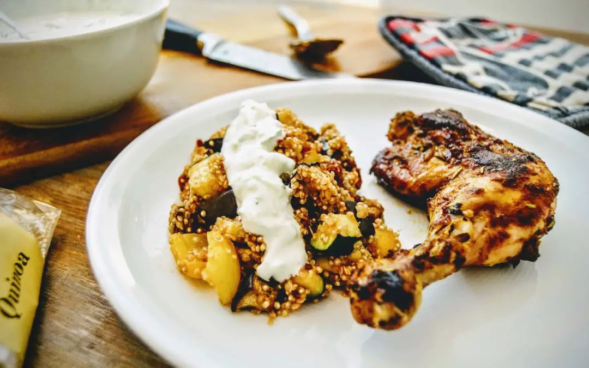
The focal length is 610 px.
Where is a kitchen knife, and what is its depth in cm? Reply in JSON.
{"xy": [238, 53], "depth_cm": 62.5}
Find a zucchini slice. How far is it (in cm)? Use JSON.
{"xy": [336, 234], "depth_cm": 34.8}
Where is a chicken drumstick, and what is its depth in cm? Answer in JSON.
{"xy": [460, 210], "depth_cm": 34.5}
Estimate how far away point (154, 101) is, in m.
0.548
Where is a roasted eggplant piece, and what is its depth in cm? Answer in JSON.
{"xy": [242, 289], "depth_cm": 34.1}
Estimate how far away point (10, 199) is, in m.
0.380
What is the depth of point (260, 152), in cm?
37.7
